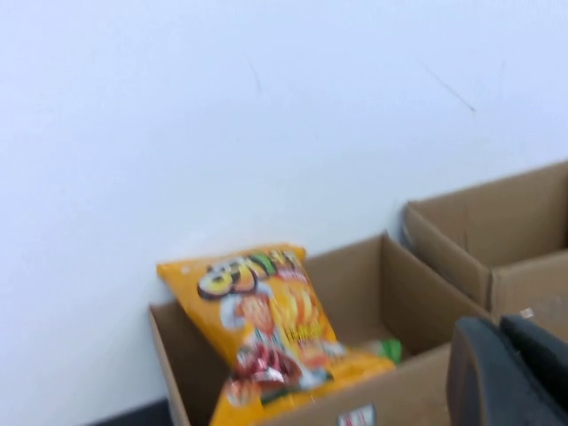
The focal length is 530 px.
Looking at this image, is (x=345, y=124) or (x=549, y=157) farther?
(x=549, y=157)

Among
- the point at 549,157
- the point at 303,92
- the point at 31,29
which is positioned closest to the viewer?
the point at 31,29

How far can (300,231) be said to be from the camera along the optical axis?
65.1cm

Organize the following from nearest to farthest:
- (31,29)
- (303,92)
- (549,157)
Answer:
(31,29)
(303,92)
(549,157)

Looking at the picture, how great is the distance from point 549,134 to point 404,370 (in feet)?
1.419

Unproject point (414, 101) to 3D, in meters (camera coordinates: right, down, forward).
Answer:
(0.156, -0.139, 0.629)

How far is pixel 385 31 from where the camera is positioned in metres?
0.574

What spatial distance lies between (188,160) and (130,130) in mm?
66

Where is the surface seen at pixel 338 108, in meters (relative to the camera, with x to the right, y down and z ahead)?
(0.064, -0.124, 0.594)

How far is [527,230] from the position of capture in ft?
2.557

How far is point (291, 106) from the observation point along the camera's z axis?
0.571 metres

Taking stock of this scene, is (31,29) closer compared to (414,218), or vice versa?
(31,29)

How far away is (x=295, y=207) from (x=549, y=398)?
555 mm

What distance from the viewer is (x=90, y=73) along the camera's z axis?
48.2 cm

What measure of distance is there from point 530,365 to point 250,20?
1.569 feet

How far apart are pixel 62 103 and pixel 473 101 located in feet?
1.538

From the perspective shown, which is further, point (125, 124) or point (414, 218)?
point (414, 218)

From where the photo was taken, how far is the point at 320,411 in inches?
18.58

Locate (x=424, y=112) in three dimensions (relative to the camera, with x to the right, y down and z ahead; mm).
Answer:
(172, -129, 643)

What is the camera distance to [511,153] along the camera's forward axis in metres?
0.730

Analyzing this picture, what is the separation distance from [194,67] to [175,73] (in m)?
0.019

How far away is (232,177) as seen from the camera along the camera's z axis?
0.582m

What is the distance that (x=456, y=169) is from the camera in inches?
27.77
